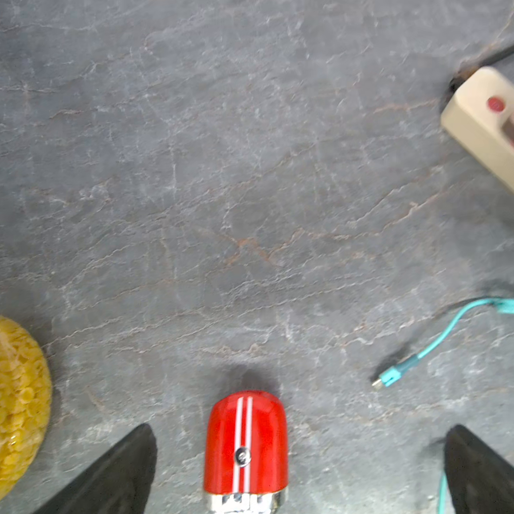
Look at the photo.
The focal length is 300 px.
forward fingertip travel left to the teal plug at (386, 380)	10.1 cm
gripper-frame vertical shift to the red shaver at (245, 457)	Down by 10.1 cm
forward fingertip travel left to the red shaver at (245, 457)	5.7 cm
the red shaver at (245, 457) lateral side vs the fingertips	Left
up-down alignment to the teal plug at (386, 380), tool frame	Down by 8.4 cm
